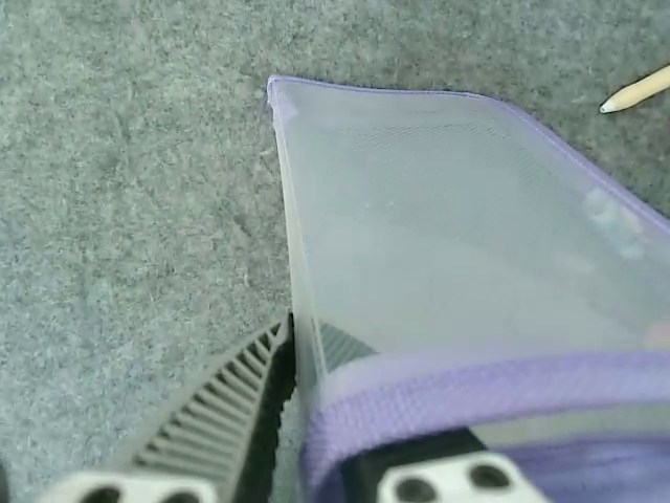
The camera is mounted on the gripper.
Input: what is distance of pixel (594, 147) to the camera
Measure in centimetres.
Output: 27.5 cm
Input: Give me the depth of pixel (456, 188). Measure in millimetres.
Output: 235 mm
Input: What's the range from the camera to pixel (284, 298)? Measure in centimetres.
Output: 26.6 cm
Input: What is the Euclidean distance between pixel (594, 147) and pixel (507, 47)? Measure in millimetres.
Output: 76 mm
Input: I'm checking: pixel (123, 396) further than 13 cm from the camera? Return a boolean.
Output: True
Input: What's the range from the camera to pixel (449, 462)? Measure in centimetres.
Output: 7.4 cm
